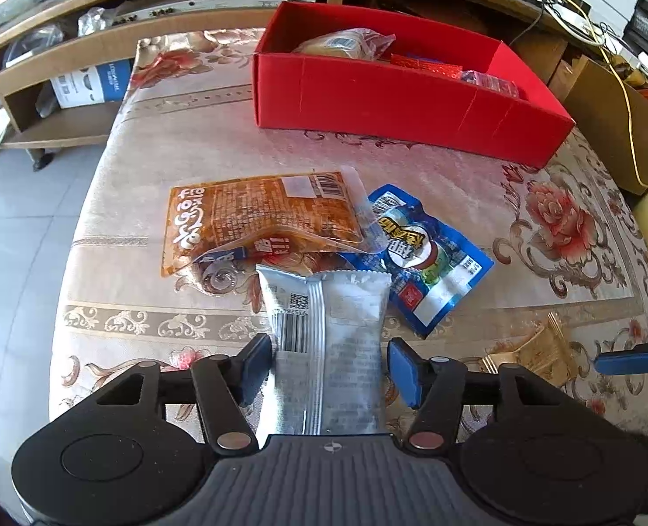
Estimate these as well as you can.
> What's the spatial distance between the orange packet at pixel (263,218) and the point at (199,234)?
Approximately 0.035 m
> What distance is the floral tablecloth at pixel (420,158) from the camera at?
Approximately 0.250 m
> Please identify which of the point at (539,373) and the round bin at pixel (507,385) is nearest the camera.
I'd need a view that shows the round bin, and this one doesn't.
